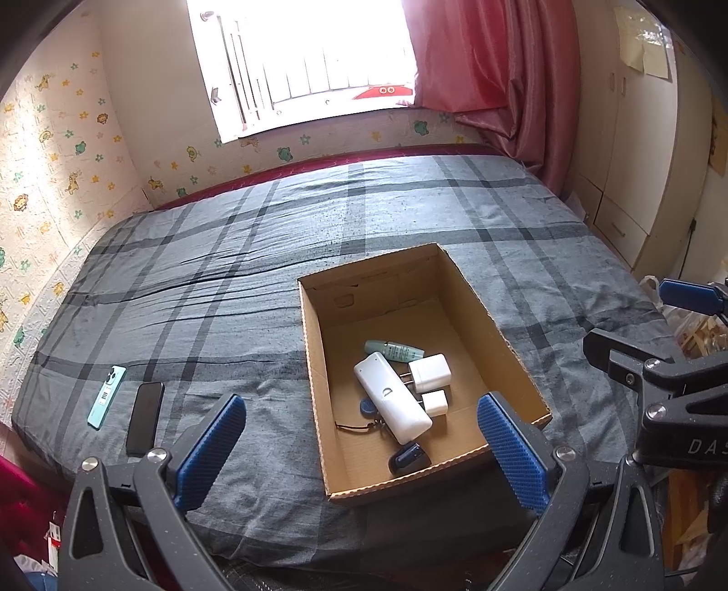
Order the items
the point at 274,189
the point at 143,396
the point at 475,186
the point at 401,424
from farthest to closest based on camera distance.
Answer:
the point at 274,189
the point at 475,186
the point at 143,396
the point at 401,424

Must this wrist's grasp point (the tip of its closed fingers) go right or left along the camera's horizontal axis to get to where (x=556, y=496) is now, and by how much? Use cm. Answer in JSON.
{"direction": "right", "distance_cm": 5.1}

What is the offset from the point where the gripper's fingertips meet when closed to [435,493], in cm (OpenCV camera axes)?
(9.0, 17.4, 14.0)

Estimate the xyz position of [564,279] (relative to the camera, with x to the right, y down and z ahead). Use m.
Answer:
(0.423, -0.073, 0.461)

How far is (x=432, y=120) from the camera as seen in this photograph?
1.11 metres

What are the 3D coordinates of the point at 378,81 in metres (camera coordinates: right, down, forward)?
(0.131, -1.564, 1.394)

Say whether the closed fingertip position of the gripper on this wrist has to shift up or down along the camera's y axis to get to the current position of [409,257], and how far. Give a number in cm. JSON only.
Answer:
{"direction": "up", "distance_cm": 12.0}

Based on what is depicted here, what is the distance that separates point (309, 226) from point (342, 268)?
0.38 m

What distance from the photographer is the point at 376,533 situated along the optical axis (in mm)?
248

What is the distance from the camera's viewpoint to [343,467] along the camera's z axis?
0.29m

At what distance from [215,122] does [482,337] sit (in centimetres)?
154.6

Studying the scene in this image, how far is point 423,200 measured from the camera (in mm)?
732

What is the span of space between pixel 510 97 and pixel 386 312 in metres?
1.25

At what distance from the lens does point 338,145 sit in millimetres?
1228

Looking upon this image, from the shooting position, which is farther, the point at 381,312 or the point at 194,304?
the point at 194,304

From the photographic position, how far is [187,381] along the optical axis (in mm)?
434

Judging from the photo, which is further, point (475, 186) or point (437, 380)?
point (475, 186)

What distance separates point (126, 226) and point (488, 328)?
4.903 ft

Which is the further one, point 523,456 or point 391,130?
point 391,130

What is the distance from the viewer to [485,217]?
2.103 ft

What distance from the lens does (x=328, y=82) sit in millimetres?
1378

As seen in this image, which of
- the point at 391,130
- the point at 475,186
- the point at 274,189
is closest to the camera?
the point at 475,186

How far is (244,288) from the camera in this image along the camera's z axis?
595 millimetres

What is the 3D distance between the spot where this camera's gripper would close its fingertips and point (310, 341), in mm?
206

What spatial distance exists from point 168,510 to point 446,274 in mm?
415

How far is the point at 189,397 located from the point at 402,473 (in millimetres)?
367

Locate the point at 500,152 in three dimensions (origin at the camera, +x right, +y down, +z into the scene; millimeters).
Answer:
(708, -816, 1101)
